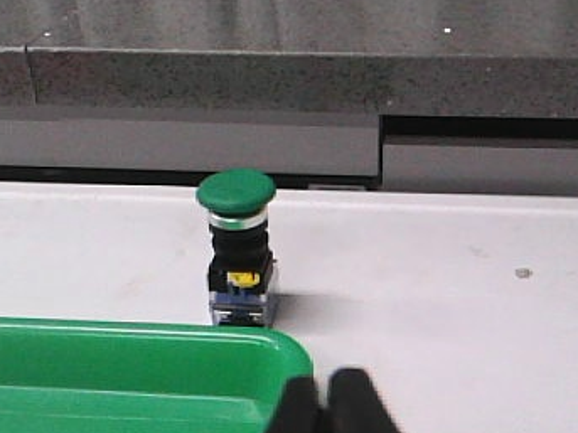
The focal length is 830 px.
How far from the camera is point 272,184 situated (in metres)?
0.40

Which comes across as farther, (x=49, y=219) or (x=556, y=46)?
(x=49, y=219)

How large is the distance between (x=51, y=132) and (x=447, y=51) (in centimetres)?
27.1

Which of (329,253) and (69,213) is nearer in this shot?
(329,253)

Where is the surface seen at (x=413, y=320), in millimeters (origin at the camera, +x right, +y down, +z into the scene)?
(64, 54, 426)

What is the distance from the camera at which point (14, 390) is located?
391 millimetres

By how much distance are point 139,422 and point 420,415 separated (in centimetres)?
12.4

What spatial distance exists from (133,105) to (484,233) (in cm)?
23.6

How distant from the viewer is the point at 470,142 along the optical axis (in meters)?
0.54

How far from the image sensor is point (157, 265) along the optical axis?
484mm

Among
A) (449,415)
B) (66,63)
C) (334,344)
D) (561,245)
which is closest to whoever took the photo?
(449,415)

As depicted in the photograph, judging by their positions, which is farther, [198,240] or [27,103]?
[27,103]

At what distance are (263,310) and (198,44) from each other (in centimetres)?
19.7

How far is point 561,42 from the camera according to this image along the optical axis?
50.1 centimetres

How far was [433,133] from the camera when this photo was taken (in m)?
0.54

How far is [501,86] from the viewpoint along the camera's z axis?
1.614 feet

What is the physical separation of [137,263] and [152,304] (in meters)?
0.04

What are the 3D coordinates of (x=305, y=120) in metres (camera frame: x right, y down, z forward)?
(0.011, -0.063, 0.540)

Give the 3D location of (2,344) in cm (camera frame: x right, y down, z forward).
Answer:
(-13.3, 5.9, 39.2)

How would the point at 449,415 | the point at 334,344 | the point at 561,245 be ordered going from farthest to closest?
the point at 561,245
the point at 334,344
the point at 449,415

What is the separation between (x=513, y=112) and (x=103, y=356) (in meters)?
0.28

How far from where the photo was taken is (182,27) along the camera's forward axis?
1.828ft

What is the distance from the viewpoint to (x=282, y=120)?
0.54 metres
